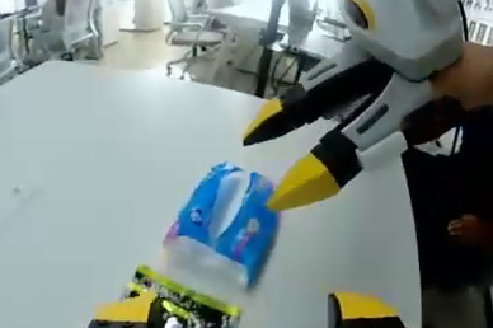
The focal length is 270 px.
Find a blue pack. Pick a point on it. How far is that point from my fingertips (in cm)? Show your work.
Where the fingertips would meet: at (240, 281), depth: about 12.4 cm
Blue pack: at (243, 243), depth: about 26.3 cm
Forward = object depth - fingertip depth = 26.3 - 12.4 = 13.9 cm
Right of the fingertips: about 0.0 cm
Down from the fingertips: about 1.5 cm
Distance = sqrt(forward^2 + right^2 + down^2) = sqrt(13.9^2 + 0.0^2 + 1.5^2) = 14.0 cm
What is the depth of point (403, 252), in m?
0.330
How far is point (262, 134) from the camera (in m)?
0.208
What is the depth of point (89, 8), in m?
2.081
